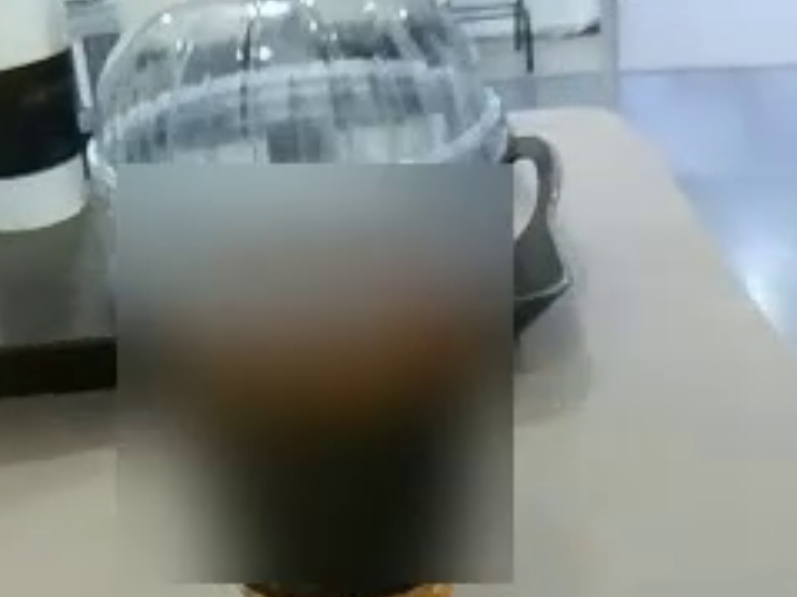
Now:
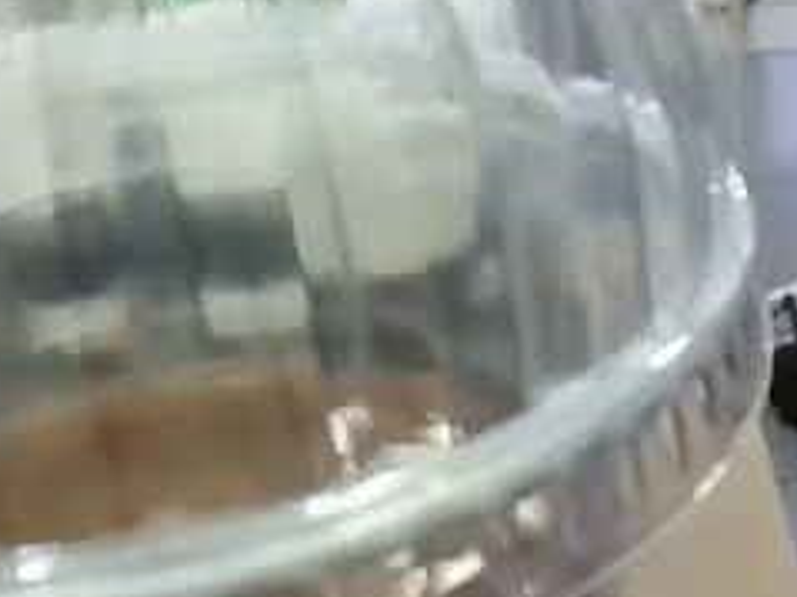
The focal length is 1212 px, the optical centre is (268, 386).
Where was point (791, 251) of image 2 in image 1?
hidden
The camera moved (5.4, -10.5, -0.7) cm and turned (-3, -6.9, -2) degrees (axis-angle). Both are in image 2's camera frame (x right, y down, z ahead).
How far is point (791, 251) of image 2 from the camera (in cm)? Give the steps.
In image 1: hidden, so can't triangulate
Depth ≈ 249.8 cm
